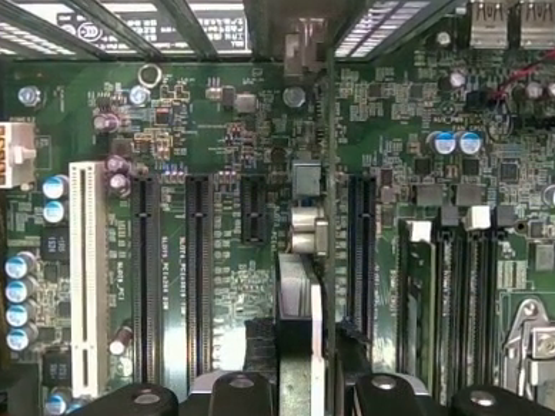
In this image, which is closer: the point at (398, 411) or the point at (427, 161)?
The point at (398, 411)
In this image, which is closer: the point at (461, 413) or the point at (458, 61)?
The point at (461, 413)
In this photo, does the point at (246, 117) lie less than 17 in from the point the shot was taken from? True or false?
True
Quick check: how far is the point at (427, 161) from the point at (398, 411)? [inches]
5.3 in
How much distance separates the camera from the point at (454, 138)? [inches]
8.2 in
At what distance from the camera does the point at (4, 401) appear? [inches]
7.8 in
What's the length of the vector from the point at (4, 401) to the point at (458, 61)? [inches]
8.0 in
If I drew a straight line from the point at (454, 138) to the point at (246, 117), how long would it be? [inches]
3.1 in
